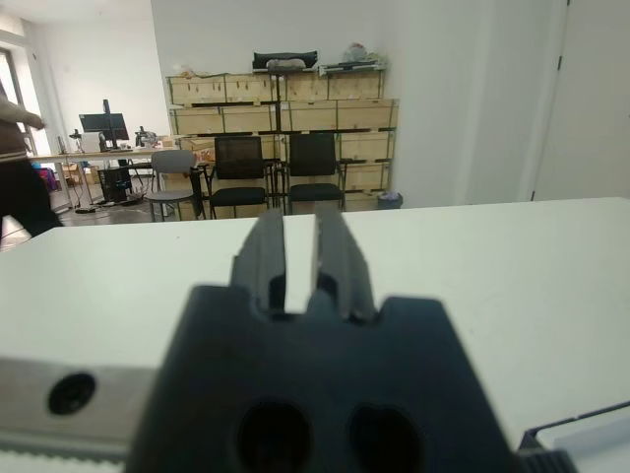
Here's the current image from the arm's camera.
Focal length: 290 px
depth of the point at x=138, y=41
Give it in m. Answer in JSON.
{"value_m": 3.84}
depth of the point at x=166, y=30
Give it in m. Answer in JSON.
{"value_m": 2.55}
depth of the point at x=611, y=80
Give it in m. Answer in JSON.
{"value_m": 1.53}
depth of the point at x=153, y=87
Give it in m. Answer in JSON.
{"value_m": 3.99}
depth of the point at x=497, y=197
Give it in m. Answer in JSON.
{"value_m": 2.27}
depth of the point at x=593, y=187
Give it in m. Answer in JSON.
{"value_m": 1.69}
